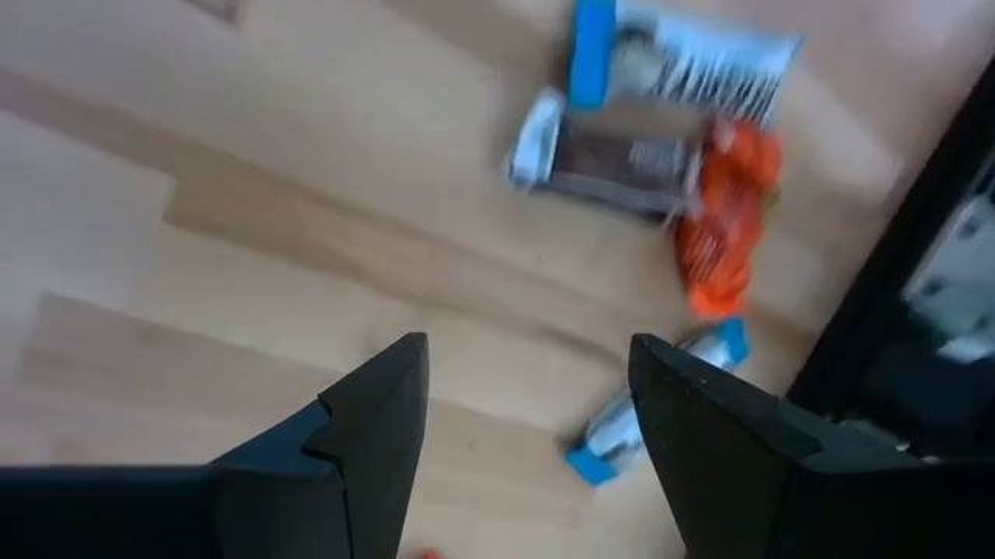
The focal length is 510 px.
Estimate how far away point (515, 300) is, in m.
0.186
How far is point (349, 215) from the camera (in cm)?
15.7
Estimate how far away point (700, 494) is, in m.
0.078
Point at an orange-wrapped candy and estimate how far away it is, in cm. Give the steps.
Pixel: (717, 235)
Edges: (695, 312), (750, 122)
Apparent size = √((750 − 695)² + (312 − 122)²) = 198 px
True size ≈ 7.2 cm
Distance = focal length × true size / apparent size = 510 × 7.2 / 198 = 18.5 cm
